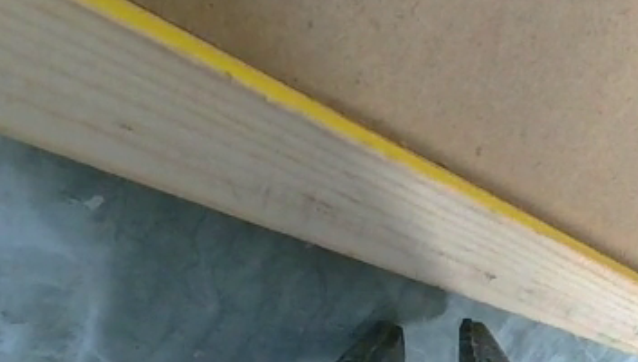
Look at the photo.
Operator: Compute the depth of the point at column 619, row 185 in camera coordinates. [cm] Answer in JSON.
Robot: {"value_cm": 14.0}
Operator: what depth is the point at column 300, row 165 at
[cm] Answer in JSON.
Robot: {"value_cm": 9.5}
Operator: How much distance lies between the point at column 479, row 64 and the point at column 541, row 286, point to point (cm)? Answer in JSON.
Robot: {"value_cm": 4.2}
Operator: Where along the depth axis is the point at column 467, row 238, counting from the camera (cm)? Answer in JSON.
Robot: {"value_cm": 11.5}
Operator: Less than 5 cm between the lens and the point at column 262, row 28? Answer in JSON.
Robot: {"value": false}
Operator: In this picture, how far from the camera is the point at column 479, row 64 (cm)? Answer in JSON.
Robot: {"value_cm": 11.1}
